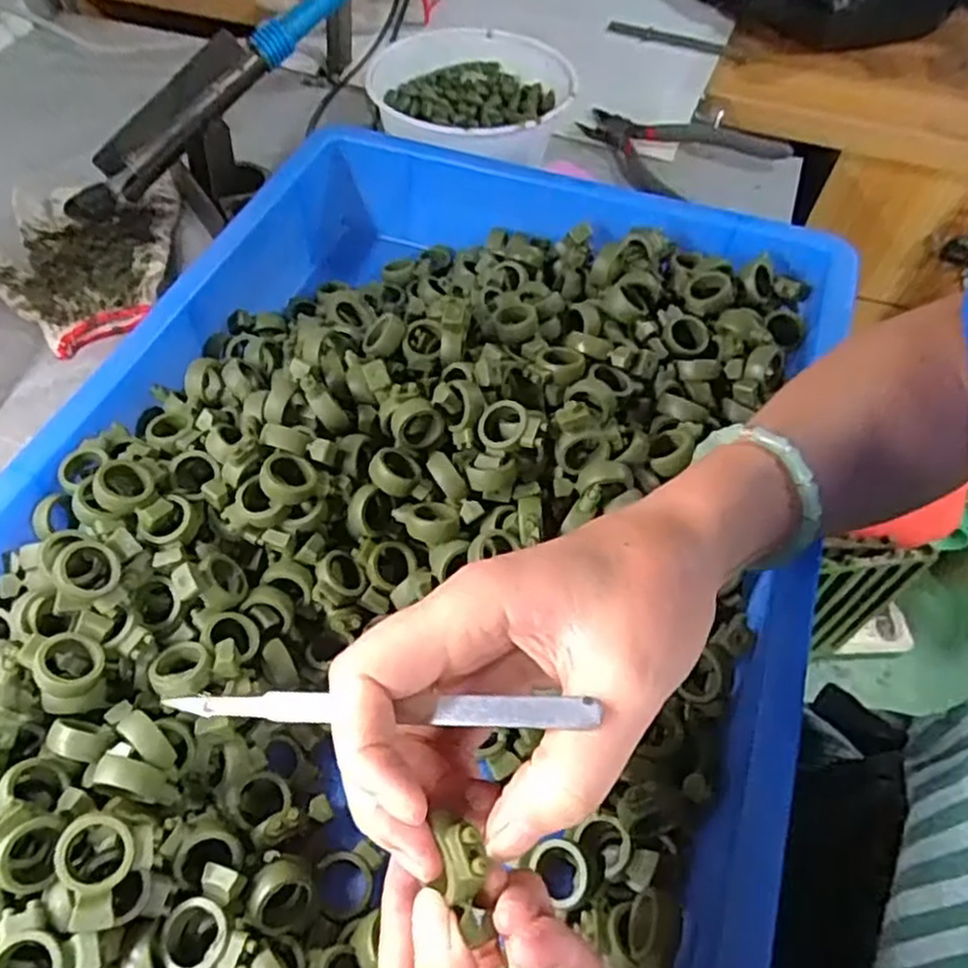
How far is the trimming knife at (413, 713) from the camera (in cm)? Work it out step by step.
Opposite edges: (175, 710), (602, 710)
Physical span parallel to the image plane ≈ 12.9 cm
Span in the image = 602 - 175 = 427 px
Focal length ≈ 730 px
Distance from the camera = focal length · physical span / span in the image = 730 · 12.9 / 427 = 22.1 cm
